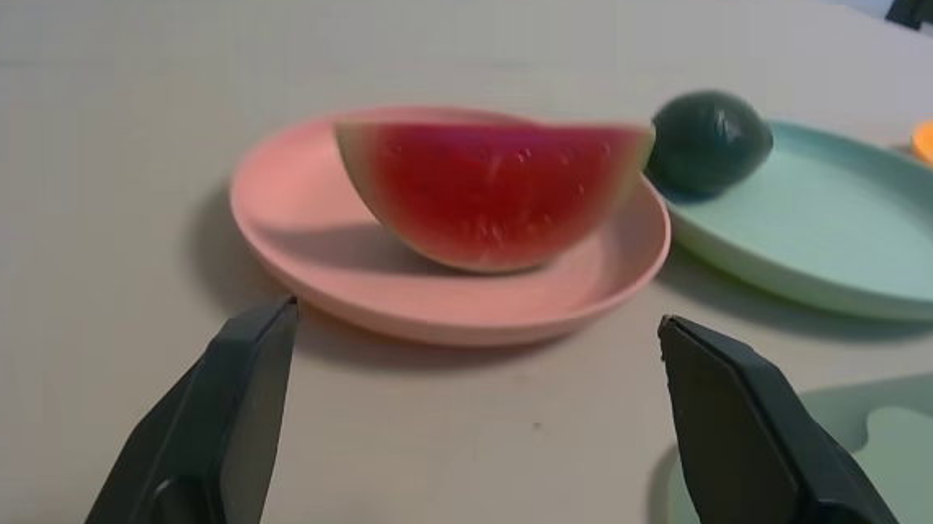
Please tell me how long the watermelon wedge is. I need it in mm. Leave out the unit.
99
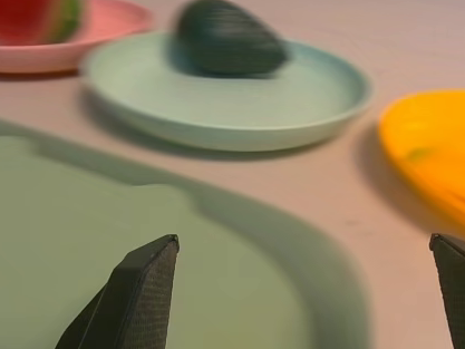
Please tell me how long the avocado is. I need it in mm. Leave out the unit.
77
